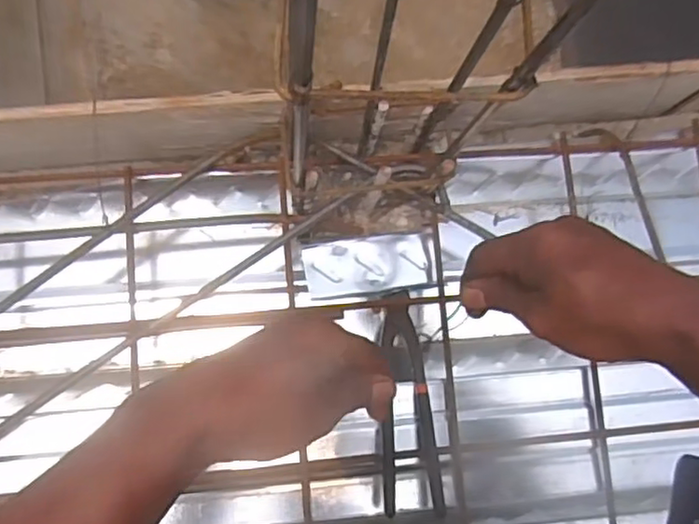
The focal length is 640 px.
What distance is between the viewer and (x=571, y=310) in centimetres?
32.3

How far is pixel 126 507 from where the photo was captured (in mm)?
268

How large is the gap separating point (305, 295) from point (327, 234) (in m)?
0.081

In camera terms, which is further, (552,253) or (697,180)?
(697,180)

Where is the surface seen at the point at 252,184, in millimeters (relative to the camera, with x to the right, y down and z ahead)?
(-99, -79, 663)

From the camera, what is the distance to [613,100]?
68.5cm

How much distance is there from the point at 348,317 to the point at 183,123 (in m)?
0.340

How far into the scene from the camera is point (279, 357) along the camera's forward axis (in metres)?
0.313

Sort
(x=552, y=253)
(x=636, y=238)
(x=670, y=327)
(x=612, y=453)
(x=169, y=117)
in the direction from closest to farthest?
(x=670, y=327) < (x=552, y=253) < (x=169, y=117) < (x=612, y=453) < (x=636, y=238)

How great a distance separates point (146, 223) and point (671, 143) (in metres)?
0.569

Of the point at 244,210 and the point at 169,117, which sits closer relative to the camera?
the point at 169,117

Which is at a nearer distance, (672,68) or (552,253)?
(552,253)

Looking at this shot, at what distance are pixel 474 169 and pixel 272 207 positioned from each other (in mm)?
218

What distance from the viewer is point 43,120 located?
1.899 feet

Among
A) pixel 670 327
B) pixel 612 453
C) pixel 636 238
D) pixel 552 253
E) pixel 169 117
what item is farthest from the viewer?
pixel 636 238

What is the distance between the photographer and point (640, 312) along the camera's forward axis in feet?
1.003

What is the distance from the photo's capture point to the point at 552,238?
33.7cm

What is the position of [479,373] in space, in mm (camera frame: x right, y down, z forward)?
(134, 116, 660)

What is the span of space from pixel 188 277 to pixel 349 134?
0.244 meters

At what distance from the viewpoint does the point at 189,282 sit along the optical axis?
0.740 m

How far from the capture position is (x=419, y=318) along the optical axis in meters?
0.697

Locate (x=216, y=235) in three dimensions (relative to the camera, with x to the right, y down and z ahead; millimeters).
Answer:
(-142, -28, 689)

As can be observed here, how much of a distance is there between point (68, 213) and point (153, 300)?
13.1 centimetres
